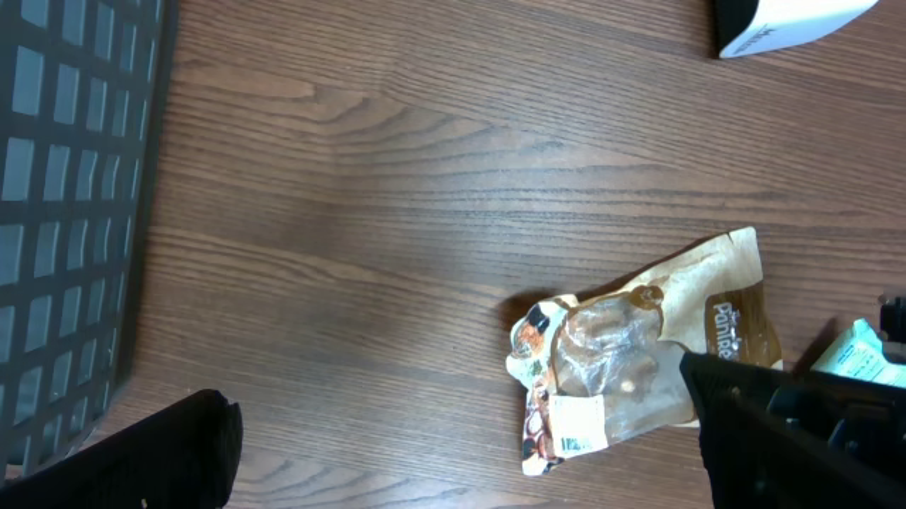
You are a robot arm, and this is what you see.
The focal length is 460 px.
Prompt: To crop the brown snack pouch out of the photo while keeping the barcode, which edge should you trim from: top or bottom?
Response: top

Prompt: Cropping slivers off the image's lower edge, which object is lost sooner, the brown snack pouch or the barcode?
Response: the barcode

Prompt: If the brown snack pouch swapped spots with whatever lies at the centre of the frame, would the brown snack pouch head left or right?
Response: left

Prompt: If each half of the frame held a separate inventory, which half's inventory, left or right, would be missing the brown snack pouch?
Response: left

